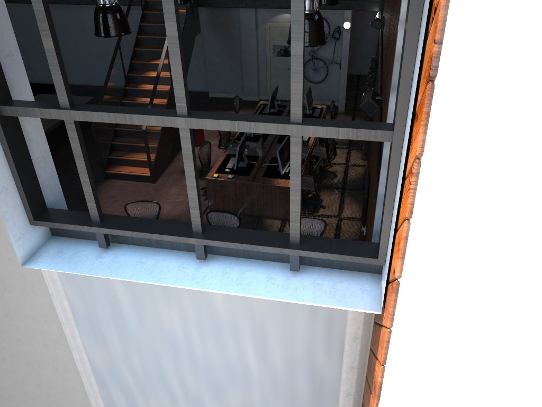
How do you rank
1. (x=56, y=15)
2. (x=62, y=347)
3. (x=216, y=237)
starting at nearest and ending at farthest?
1. (x=216, y=237)
2. (x=62, y=347)
3. (x=56, y=15)

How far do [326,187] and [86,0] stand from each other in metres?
8.26

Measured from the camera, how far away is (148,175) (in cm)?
1014

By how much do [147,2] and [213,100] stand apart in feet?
11.8

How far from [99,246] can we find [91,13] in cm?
1353

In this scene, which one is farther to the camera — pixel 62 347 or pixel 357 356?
pixel 62 347

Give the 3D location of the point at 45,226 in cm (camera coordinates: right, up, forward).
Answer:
(-150, -15, 313)

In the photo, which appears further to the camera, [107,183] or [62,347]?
[107,183]

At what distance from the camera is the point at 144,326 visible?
412 centimetres

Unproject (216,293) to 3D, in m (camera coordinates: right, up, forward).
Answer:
(-0.43, -0.72, 3.72)

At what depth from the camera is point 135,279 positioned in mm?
2983

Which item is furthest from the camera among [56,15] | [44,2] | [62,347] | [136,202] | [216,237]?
[56,15]

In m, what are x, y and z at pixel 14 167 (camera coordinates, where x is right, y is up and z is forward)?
(-1.59, 0.22, 2.91)

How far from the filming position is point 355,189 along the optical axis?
9890 mm

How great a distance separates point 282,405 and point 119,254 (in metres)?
2.21

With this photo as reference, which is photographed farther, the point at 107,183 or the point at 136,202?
the point at 107,183

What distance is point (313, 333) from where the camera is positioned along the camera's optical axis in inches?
148

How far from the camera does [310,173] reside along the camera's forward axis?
10512mm

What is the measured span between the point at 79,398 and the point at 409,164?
4.55m

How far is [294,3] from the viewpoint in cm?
212

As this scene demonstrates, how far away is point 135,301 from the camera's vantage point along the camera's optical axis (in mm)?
3971

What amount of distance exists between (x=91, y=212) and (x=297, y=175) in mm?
1413

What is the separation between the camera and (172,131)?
1095 centimetres
